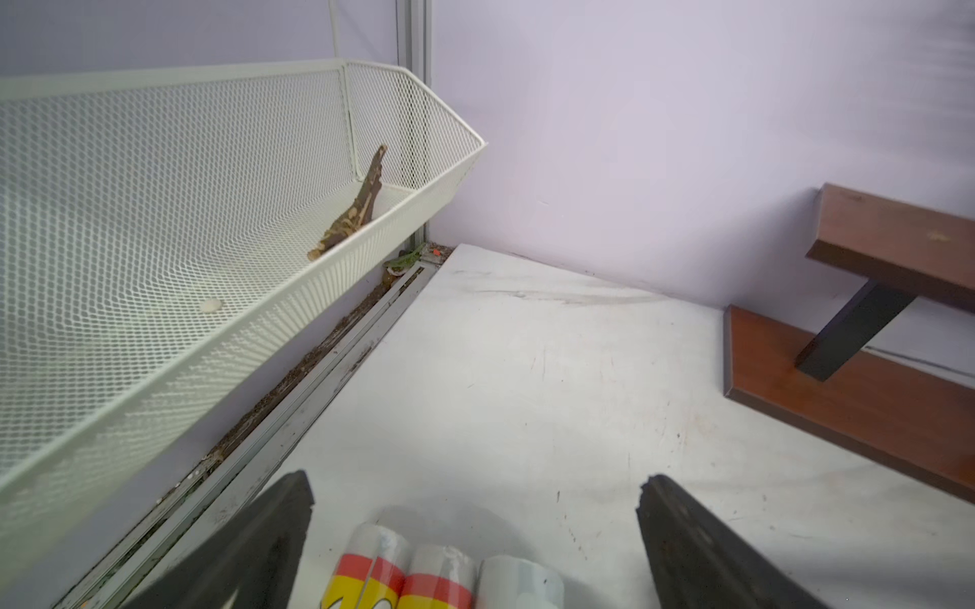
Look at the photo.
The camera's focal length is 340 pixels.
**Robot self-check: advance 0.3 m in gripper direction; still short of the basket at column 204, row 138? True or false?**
false

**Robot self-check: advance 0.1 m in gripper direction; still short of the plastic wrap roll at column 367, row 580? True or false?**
false

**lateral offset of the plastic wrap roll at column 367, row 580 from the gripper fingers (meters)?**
0.06 m left

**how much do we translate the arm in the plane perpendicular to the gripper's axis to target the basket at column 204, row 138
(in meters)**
0.17 m left and 0.08 m up

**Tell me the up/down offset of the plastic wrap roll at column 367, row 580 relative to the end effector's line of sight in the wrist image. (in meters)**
0.12 m down

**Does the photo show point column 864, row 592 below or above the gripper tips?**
below

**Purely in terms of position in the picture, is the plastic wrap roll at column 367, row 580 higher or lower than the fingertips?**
lower

